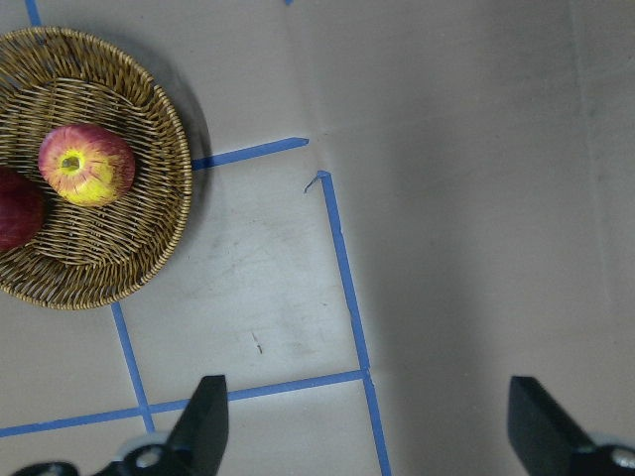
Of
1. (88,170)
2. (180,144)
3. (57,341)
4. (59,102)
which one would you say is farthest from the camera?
(57,341)

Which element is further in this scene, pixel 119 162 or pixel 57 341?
pixel 57 341

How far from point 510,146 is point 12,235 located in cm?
44.8

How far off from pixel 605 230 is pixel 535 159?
0.093 metres

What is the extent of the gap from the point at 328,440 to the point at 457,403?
135mm

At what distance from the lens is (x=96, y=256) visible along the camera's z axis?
1.479 ft

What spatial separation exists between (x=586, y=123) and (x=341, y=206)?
23.0cm

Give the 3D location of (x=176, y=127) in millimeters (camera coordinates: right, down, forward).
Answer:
(-125, -94, 394)

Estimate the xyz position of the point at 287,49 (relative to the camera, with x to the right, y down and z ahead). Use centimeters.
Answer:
(-3.1, -17.0, 41.5)

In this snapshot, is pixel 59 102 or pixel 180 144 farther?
pixel 59 102

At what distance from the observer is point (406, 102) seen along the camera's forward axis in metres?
0.415

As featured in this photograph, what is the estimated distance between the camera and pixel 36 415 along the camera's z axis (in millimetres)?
488

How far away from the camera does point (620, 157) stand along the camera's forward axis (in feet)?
1.343

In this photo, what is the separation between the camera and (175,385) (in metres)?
0.471

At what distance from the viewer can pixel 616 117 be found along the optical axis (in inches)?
15.94

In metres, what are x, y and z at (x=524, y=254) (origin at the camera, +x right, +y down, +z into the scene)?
(0.189, 0.016, 0.427)

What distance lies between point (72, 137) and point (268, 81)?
172 millimetres

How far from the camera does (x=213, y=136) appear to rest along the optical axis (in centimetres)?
43.1

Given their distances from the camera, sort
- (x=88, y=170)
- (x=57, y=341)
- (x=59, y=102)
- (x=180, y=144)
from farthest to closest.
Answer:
(x=57, y=341), (x=59, y=102), (x=180, y=144), (x=88, y=170)

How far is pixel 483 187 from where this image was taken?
1.381 ft

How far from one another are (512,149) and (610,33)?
0.415 feet

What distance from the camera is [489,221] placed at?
16.73 inches
